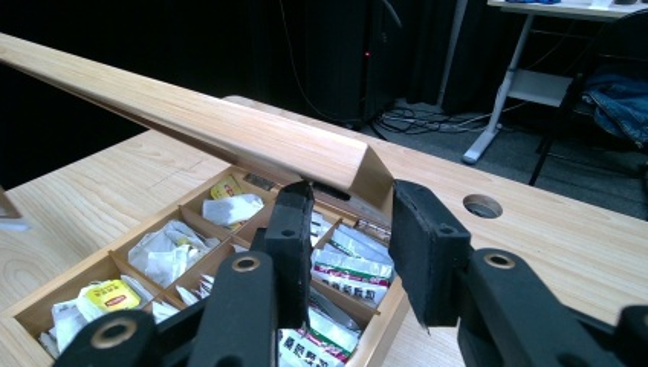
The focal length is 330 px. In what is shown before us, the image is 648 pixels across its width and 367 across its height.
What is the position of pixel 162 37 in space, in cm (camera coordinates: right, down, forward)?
(-56.0, -50.8, 115.1)

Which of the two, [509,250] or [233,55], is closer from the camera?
[509,250]

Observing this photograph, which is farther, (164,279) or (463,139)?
(463,139)

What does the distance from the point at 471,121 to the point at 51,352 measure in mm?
2296

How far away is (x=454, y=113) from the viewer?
2246mm

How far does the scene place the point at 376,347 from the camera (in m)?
0.211

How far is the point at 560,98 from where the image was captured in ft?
5.455

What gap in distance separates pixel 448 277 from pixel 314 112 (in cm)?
196.2

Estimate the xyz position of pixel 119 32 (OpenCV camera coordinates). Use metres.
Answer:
(-0.635, -0.470, 1.029)

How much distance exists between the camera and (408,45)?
7.061 feet

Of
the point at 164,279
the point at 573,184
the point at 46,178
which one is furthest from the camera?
the point at 573,184

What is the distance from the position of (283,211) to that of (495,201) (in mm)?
436

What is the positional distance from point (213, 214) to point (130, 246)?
0.075m

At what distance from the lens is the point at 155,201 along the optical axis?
43.7cm

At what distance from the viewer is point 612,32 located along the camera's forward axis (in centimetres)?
119.4

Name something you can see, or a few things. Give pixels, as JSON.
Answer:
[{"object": "raised lid", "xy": [190, 115]}]

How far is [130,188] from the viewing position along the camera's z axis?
1.504 ft

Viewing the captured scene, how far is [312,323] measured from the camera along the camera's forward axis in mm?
220
